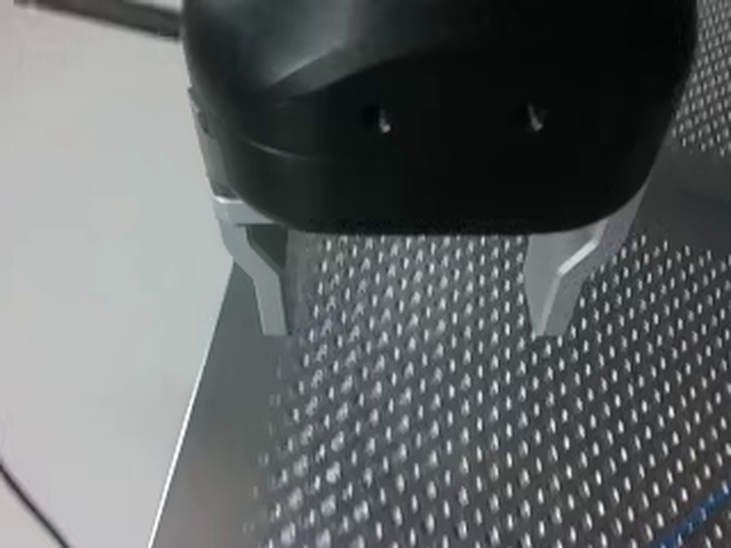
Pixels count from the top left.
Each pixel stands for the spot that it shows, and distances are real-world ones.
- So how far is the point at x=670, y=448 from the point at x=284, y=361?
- About 26.9 centimeters.
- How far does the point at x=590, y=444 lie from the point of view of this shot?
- About 46.4 centimeters.
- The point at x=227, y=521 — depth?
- About 38.8 centimeters.
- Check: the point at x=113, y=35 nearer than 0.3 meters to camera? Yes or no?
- No.
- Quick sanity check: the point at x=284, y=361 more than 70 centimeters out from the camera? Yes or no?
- No.
